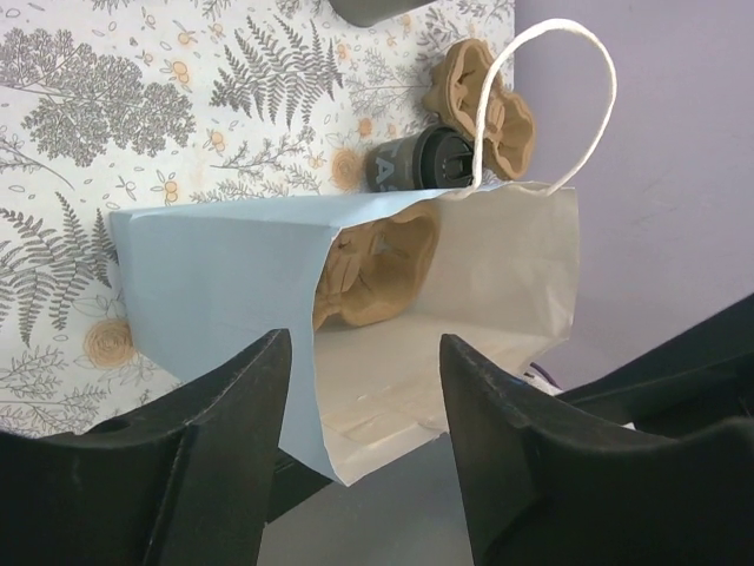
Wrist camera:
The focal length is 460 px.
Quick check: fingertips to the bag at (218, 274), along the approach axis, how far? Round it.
Around 7 centimeters.
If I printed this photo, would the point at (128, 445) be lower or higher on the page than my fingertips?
Lower.
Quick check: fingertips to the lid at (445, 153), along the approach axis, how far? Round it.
Around 32 centimeters.
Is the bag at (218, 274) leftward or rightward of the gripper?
Left.
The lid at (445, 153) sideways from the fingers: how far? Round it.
8 centimeters right.
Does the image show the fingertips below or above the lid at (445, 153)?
Below.
